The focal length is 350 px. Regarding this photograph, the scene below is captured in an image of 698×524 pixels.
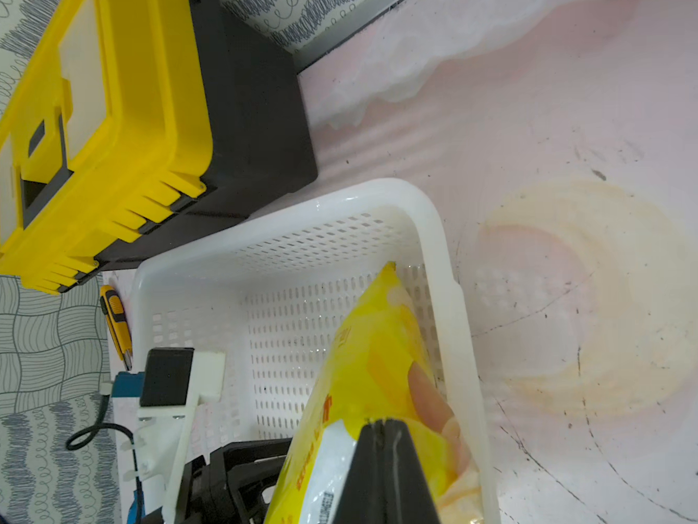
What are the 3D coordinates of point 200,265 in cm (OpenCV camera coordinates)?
(-13.7, 0.2, 34.3)

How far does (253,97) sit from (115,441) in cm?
70.7

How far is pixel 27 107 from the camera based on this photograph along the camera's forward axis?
34.7cm

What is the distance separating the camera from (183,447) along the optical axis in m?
0.23

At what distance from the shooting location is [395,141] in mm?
308

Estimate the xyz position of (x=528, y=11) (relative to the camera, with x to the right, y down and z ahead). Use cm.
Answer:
(13.2, -17.1, 23.6)

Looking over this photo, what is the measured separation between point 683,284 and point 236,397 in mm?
426

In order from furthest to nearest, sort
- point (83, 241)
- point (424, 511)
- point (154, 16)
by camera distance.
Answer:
1. point (83, 241)
2. point (154, 16)
3. point (424, 511)

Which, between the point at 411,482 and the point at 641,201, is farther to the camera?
the point at 641,201

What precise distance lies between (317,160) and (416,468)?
32.4cm

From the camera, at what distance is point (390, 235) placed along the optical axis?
10.10 inches

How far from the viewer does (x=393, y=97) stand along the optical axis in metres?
0.31

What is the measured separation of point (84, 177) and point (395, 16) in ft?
0.91

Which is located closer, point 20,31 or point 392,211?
point 392,211

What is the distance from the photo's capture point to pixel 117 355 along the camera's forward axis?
0.66 meters

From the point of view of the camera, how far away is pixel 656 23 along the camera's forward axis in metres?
0.19

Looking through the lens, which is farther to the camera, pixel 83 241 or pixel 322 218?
pixel 83 241

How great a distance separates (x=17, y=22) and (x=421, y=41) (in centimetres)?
35.9

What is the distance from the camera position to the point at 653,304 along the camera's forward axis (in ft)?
0.66

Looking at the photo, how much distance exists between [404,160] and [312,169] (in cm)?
9.9

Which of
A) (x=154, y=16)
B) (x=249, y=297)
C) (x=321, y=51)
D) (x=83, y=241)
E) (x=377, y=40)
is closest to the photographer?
(x=154, y=16)

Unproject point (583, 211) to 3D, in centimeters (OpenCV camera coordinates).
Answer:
(15.8, -3.2, 22.1)

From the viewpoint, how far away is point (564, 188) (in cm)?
22.7
